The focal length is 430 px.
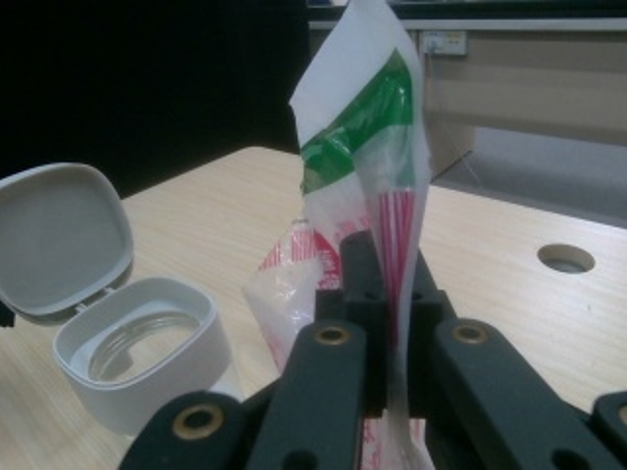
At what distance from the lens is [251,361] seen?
0.334 metres

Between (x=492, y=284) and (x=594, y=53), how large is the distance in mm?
1288

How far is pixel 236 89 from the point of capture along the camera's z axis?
3.744 feet

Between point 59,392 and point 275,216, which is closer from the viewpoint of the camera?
point 59,392

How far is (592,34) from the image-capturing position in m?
1.246

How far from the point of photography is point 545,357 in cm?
30.2

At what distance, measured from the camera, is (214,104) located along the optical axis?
1086 millimetres

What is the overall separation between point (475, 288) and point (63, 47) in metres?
0.823

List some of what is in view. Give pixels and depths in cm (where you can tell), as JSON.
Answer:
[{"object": "lid", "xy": [48, 239], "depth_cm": 23.4}, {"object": "plastic bag", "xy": [371, 167]}]

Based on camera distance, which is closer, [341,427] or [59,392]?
[341,427]

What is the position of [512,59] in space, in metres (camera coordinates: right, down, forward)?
(0.683, -0.602, 1.423)

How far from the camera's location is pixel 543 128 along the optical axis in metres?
1.471

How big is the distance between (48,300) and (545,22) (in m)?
1.515

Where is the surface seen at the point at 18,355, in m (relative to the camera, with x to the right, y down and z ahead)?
(-0.250, 0.102, 0.372)

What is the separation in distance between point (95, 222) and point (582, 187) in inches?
77.98

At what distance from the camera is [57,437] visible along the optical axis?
296 mm

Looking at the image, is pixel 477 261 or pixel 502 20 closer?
pixel 477 261

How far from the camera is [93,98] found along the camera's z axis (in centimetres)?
84.5
